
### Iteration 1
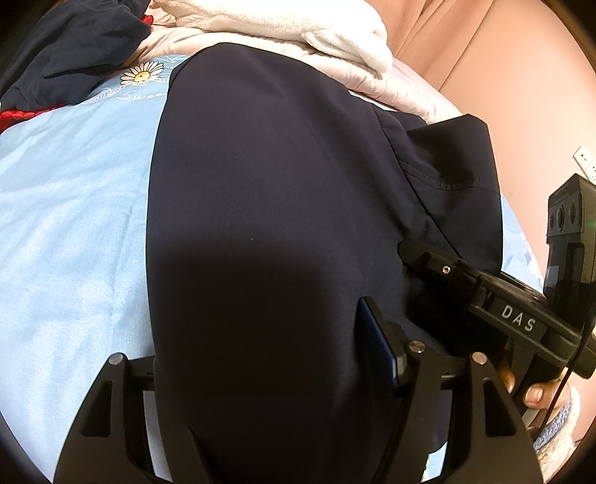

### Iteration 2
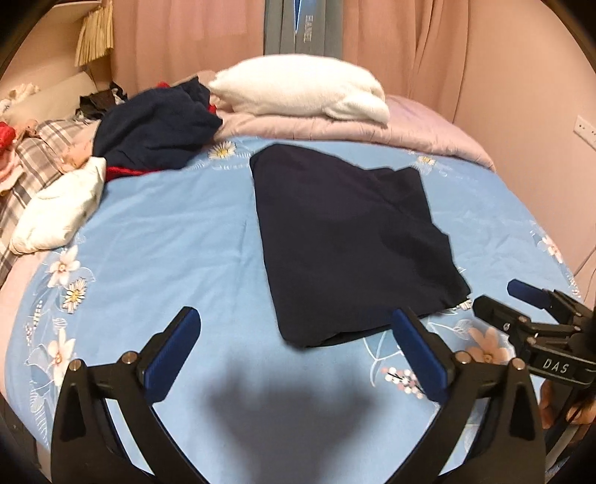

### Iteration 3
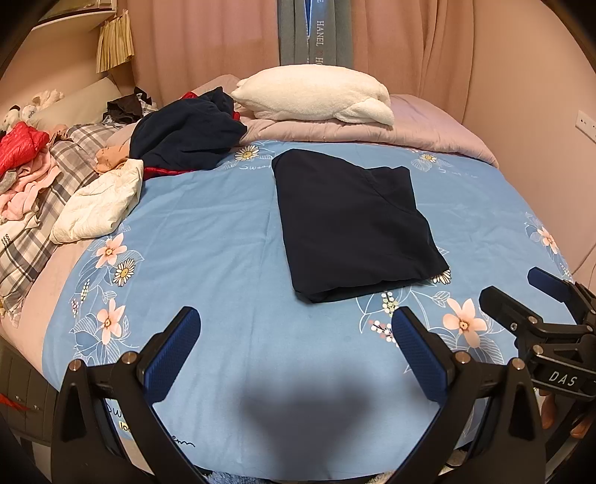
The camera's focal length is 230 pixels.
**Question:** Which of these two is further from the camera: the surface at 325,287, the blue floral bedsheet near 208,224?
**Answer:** The blue floral bedsheet near 208,224.

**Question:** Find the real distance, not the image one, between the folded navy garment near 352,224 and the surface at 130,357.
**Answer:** 37.8 centimetres.

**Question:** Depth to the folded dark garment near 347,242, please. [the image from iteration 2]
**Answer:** 30.8 centimetres.

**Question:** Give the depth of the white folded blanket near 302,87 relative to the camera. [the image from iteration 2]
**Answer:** 51.5 centimetres.

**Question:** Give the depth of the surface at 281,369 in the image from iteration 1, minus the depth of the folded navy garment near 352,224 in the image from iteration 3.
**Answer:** -32.2 centimetres.

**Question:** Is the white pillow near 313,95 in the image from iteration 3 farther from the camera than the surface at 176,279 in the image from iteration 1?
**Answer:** Yes.

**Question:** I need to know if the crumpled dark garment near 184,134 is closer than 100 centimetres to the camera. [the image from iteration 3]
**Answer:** Yes.

